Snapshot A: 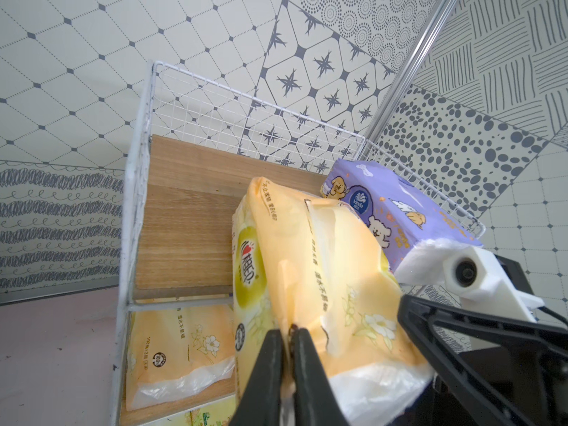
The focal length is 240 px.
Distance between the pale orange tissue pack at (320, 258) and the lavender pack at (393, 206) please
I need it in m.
Close to 0.12m.

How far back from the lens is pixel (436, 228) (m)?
0.20m from the camera.

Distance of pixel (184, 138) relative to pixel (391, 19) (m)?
I get 0.51m.

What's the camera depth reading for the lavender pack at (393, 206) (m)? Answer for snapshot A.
About 0.21m from the camera.

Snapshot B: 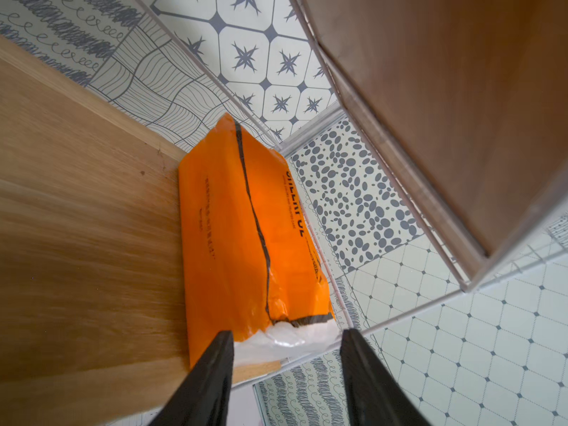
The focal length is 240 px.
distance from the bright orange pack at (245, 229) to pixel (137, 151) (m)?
Best guess: 0.11m.

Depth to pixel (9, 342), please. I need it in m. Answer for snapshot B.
0.09m or so.

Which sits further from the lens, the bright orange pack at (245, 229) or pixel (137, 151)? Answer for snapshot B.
Farther: pixel (137, 151)

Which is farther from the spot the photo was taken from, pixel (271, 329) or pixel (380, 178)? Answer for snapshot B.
Pixel (380, 178) is the farther one.

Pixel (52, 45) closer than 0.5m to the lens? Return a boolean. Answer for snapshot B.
true

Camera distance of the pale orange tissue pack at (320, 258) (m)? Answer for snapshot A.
0.12m or so.

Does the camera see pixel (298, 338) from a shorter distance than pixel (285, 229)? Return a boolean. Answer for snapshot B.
true

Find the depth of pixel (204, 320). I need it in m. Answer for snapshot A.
The depth is 0.25m.

